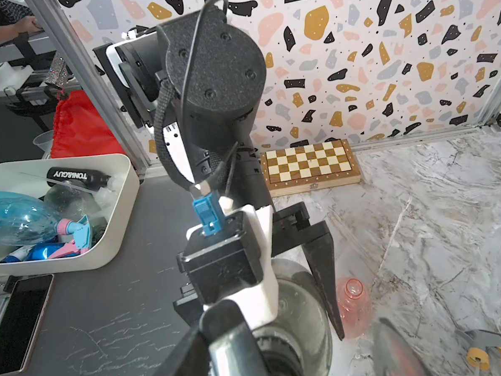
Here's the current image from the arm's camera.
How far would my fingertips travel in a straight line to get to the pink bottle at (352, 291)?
About 36.4 cm straight-line.

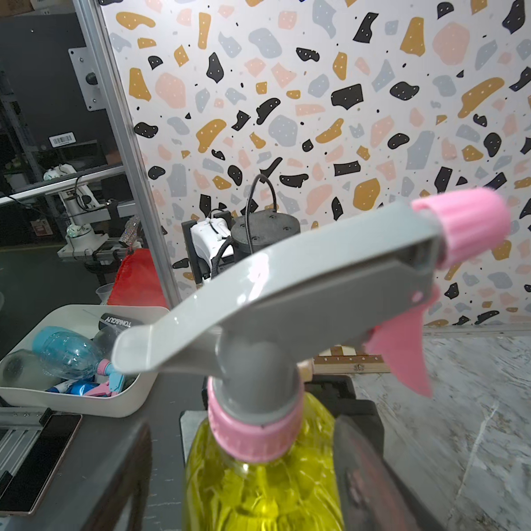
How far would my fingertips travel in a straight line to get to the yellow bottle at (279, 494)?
About 2.3 cm straight-line.

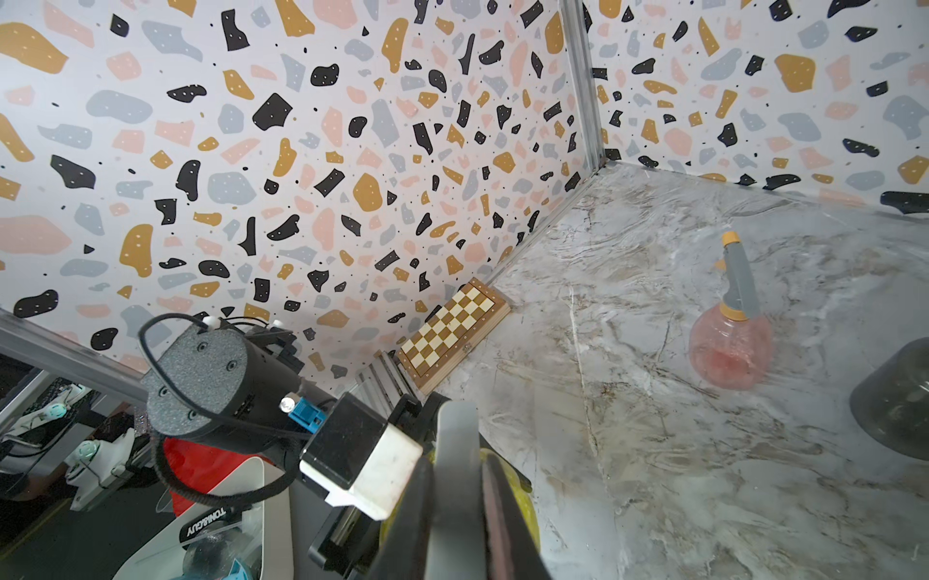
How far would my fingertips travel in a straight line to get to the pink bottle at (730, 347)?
About 43.3 cm straight-line.

